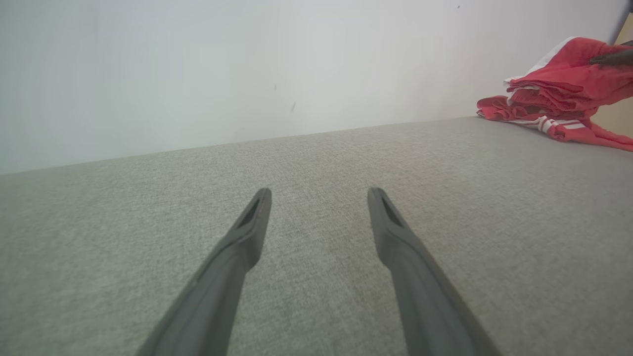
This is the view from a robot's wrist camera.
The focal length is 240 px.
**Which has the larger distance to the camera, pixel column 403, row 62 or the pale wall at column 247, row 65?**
pixel column 403, row 62

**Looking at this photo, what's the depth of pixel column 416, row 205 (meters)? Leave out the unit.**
0.164

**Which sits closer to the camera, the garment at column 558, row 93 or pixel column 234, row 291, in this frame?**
pixel column 234, row 291

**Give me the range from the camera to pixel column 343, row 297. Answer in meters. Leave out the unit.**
0.104

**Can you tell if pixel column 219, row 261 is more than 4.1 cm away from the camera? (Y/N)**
Y

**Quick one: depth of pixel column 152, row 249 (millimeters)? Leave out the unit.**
119

